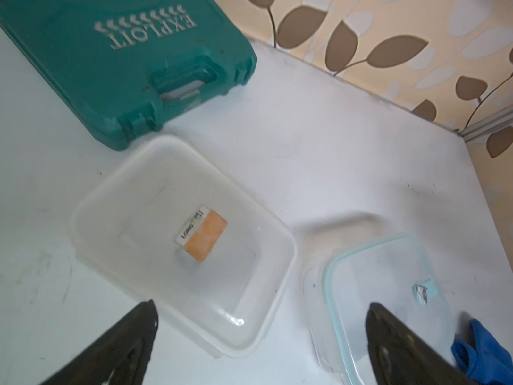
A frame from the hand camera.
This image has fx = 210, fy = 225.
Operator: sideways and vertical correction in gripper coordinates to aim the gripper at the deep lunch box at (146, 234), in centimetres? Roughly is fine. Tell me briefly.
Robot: You'd move 13 centimetres to the left and 6 centimetres down.
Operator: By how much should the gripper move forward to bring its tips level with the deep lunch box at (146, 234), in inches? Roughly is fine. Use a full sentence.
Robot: To be level with the deep lunch box at (146, 234), the gripper must still advance 5 inches.
